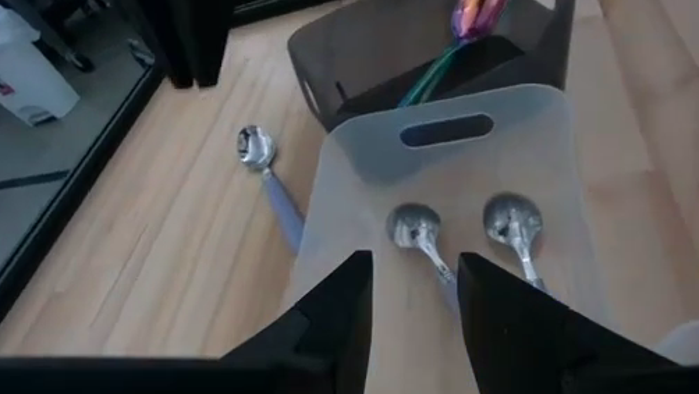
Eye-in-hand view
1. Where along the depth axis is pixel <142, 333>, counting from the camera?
13.1 inches from the camera.
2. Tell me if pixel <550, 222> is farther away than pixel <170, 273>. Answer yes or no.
No
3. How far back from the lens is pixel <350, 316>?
Looks like 2.8 inches.
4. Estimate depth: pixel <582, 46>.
Somewhere near 14.2 inches.
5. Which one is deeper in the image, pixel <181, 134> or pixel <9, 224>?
Pixel <9, 224> is farther.
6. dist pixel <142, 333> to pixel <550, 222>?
Approximately 11.5 inches.
